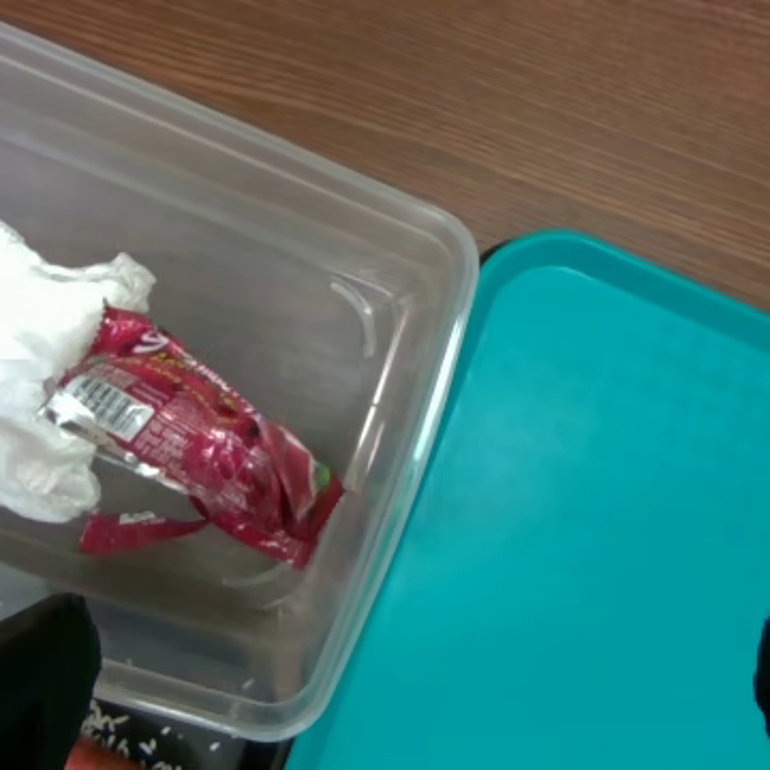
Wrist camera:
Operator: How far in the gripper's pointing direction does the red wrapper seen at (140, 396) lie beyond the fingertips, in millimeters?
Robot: Approx. 152mm
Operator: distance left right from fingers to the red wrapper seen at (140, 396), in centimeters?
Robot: Left by 10.4cm
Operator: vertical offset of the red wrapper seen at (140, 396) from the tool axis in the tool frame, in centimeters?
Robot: Down by 4.1cm
